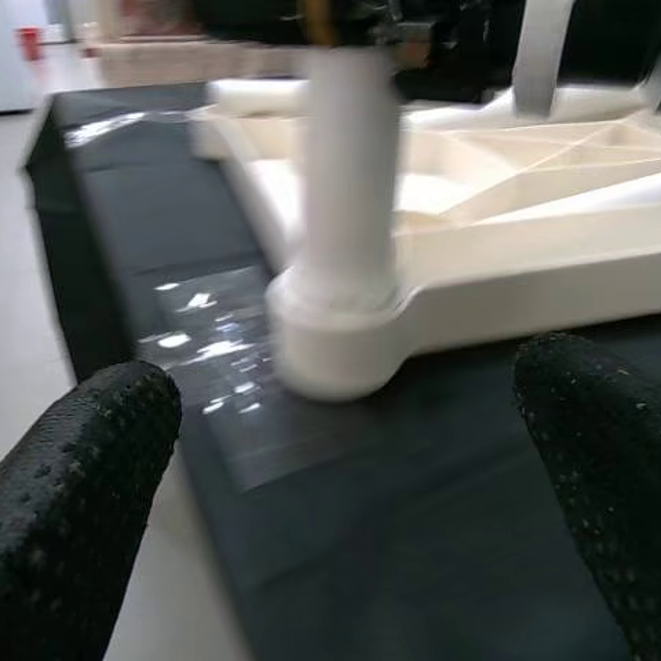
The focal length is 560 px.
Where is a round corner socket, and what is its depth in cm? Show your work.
Pixel: (332, 357)
Endpoints: (271, 329), (400, 363)
Size in the image = √((400 − 271)² + (363 − 329)²) = 133 px
Actual size ≈ 5.6 cm
Depth = focal length × actual size ÷ size in the image = 560 × 5.6 ÷ 133 = 23.6 cm
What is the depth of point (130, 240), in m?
0.355
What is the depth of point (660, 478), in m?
0.066
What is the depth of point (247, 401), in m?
0.226
